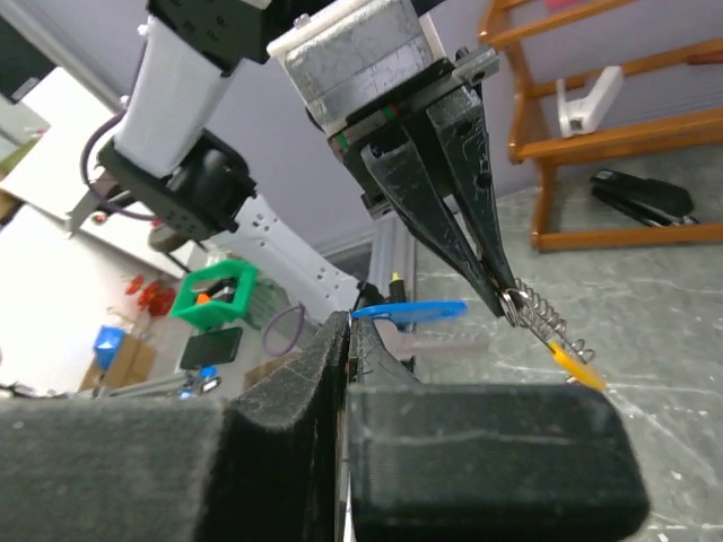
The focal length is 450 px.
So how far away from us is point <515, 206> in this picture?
0.744 m
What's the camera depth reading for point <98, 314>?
2.628 m
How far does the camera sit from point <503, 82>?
0.655 m
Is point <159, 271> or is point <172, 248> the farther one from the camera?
point <159, 271>
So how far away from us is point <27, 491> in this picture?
0.030 m
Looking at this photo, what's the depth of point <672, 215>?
0.542 m
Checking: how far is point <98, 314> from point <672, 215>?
2.904 m
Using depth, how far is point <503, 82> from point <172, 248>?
1.567 m
